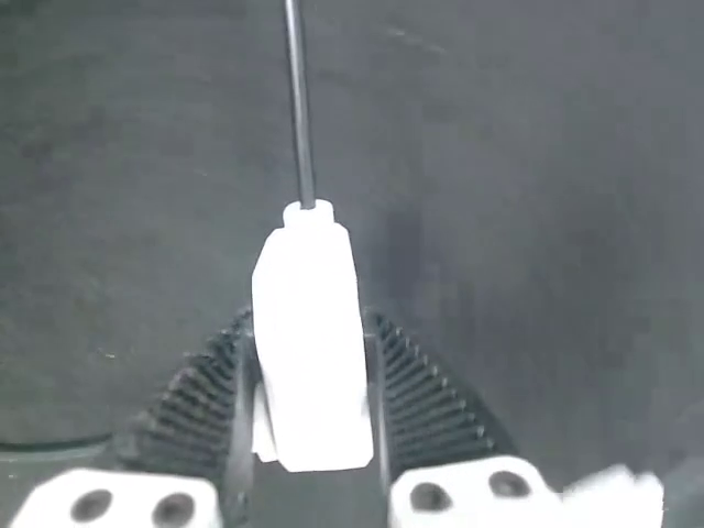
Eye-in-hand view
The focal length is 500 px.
**Question:** Work out how far the surface at (46, 353) is from the camera's viewpoint.
A) 11.1 inches B) 6.4 inches
**Answer:** B

**Question:** quick check: the surface at (19, 348) or the surface at (109, 40) closer to cam?
A) the surface at (19, 348) B) the surface at (109, 40)
**Answer:** B

**Question:** Give me the direct distance from the surface at (46, 353) to the surface at (402, 465).
A) 2.5 inches B) 5.3 inches C) 11.2 inches D) 23.9 inches
**Answer:** B

**Question:** Can you see whether the surface at (402, 465) or the surface at (278, 184) is farther from the camera?
A) the surface at (278, 184) B) the surface at (402, 465)
**Answer:** A

**Question:** For this image, determine the depth of the surface at (661, 316).
A) 7.4 inches B) 13.1 inches
**Answer:** A

**Question:** Let me know the depth of the surface at (442, 171).
A) 6.2 inches B) 3.0 inches C) 2.1 inches D) 4.3 inches
**Answer:** A

